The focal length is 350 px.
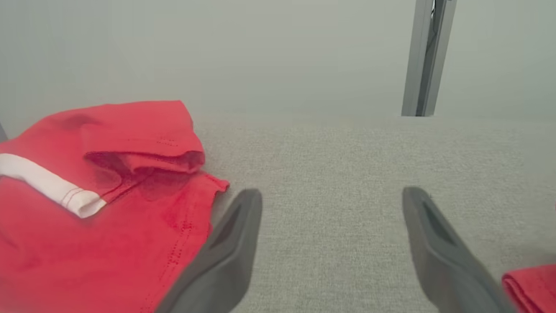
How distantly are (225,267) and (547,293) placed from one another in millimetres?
199

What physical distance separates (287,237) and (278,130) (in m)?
0.18

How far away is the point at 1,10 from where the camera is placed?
2.544 ft

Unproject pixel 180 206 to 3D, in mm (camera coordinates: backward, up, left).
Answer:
(-275, -37, 70)

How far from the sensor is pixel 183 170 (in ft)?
0.95

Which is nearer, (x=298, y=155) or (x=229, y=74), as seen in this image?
(x=298, y=155)

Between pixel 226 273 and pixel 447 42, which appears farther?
pixel 447 42

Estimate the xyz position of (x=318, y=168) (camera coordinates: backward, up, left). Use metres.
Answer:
(-0.329, -0.012, -0.038)

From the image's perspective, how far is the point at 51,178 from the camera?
27.1cm

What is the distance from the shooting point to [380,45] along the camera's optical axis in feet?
2.19

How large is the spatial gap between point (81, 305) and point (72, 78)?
74.5 centimetres

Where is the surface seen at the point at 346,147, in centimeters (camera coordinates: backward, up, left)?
(-36.4, 0.9, -7.0)

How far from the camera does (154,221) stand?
26.8cm

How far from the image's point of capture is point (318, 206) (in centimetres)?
28.1

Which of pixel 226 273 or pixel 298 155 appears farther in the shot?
pixel 298 155

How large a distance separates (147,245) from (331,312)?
0.13m

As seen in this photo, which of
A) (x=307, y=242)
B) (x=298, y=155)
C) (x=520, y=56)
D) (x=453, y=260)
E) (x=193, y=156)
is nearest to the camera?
(x=453, y=260)

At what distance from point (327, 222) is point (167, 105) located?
177 millimetres

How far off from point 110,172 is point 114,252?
2.39 inches

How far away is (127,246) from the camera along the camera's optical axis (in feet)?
0.82

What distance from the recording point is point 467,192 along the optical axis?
0.28m

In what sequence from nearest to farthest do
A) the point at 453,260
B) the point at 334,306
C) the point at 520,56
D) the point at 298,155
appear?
the point at 453,260 → the point at 334,306 → the point at 298,155 → the point at 520,56

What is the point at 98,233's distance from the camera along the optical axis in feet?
0.84
